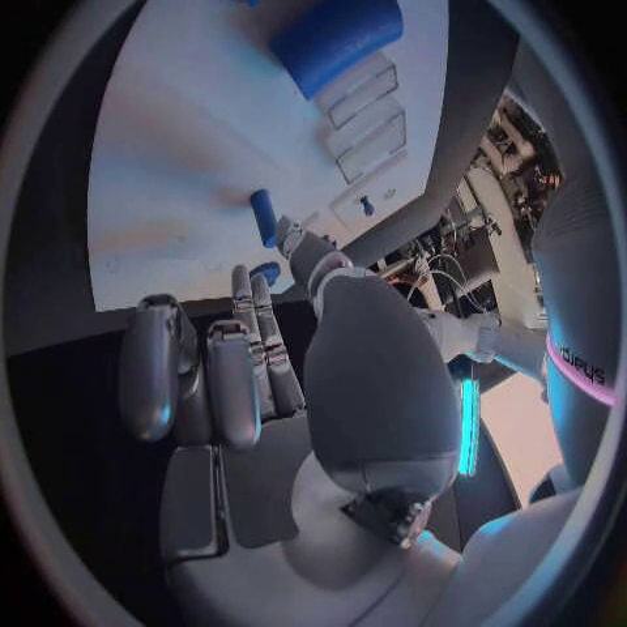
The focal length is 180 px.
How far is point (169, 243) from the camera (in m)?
0.128
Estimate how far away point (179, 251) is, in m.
0.146
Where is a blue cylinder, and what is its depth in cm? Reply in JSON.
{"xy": [261, 205], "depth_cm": 12.8}
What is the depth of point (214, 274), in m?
0.221
